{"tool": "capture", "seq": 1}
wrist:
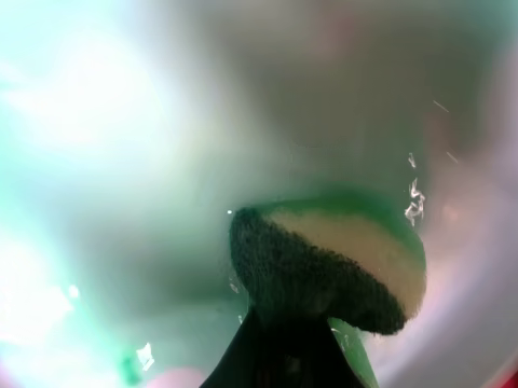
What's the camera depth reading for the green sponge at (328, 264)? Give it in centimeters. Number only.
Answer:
8.1
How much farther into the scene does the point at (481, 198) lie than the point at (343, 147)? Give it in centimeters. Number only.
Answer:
2.1
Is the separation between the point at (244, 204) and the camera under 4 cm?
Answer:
nope
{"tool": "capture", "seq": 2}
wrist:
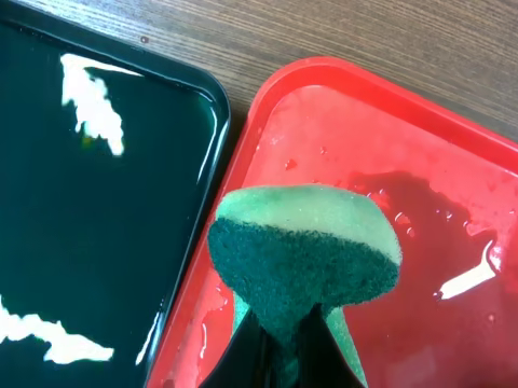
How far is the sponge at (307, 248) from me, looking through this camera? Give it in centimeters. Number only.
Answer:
7.6
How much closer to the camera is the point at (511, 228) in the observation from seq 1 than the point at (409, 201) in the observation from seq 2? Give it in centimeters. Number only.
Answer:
12.6
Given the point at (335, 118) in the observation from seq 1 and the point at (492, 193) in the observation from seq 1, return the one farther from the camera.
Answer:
point at (492, 193) in the observation from seq 1
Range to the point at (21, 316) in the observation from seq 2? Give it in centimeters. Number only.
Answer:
23.5
